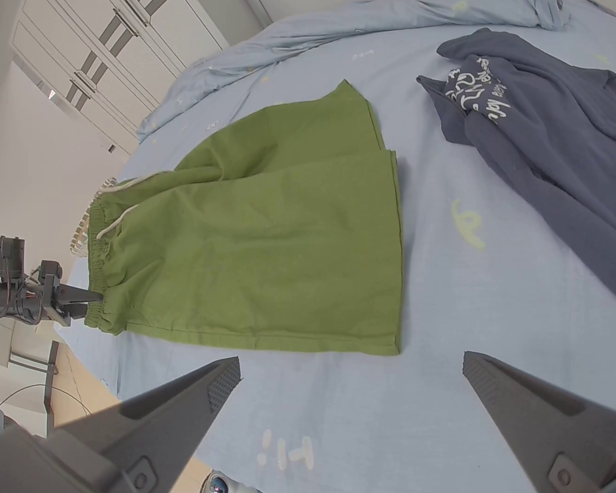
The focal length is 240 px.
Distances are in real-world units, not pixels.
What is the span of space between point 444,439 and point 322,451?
88mm

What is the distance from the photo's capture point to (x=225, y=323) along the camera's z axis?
0.805 ft

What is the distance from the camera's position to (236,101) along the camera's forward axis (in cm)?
60.1

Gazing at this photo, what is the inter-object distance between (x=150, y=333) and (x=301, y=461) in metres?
0.267

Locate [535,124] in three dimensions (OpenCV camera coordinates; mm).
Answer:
(182, -101, 131)

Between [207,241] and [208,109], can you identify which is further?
[208,109]

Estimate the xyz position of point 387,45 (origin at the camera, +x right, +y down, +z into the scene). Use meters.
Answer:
(0.151, -0.417, 0.391)

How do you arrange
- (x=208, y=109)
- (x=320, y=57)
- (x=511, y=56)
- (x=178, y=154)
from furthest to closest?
(x=208, y=109) > (x=178, y=154) > (x=320, y=57) > (x=511, y=56)

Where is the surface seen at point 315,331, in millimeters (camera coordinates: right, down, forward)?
(5, 69, 191)

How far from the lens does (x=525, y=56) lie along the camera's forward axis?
0.528 ft

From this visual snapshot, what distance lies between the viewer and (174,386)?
0.063 meters

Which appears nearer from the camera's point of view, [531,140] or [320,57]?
[531,140]

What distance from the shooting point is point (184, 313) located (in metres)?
0.281

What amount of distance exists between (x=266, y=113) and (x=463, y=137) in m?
0.283

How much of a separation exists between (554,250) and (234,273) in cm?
30.5

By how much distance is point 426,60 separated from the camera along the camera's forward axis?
1.005 ft

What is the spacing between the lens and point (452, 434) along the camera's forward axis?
0.380ft

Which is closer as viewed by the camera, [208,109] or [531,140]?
[531,140]

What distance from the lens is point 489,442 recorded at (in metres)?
0.101

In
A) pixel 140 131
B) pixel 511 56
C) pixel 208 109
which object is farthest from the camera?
pixel 140 131

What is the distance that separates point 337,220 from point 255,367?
156 mm

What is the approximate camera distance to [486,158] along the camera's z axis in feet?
0.557

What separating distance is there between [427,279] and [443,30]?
1.750 feet
